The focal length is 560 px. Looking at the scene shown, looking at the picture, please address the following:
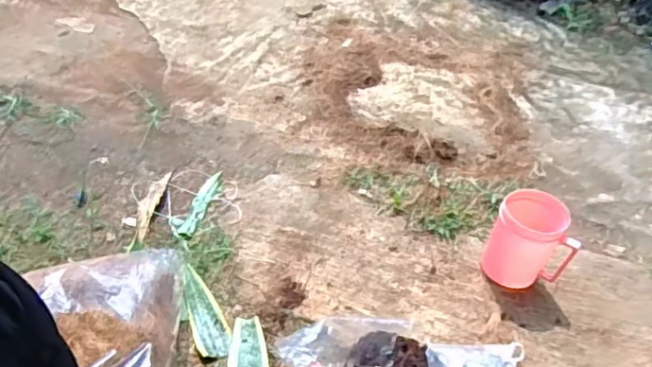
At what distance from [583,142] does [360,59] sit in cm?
54.3

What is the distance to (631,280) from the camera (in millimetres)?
990

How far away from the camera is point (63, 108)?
1.202 m

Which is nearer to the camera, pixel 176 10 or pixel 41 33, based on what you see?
pixel 41 33

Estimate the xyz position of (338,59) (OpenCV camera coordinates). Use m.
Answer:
(0.026, -0.305, 1.440)

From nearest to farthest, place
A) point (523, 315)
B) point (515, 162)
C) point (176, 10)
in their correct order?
point (523, 315), point (515, 162), point (176, 10)

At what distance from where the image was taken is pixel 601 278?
981 millimetres

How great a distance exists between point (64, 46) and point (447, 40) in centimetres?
99.7

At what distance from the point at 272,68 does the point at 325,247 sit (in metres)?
0.603

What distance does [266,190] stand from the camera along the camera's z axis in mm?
1041

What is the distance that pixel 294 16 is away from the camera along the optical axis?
1605 millimetres

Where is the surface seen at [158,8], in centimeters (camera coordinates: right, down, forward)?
(-47.3, -48.8, 158.1)

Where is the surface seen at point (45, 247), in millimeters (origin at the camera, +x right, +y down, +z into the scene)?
(-477, 108, 909)

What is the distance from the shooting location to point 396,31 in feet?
5.253

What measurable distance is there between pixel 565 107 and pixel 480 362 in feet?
2.715

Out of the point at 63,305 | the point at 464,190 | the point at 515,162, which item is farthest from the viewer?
the point at 515,162

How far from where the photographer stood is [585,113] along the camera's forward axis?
1.402m

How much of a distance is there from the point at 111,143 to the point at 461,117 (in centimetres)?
77.0

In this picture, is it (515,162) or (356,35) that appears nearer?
(515,162)

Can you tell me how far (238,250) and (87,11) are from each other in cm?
96.4

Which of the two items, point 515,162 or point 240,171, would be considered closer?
point 240,171

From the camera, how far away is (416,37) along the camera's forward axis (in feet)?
5.196

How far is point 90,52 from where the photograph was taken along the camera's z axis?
4.465 feet
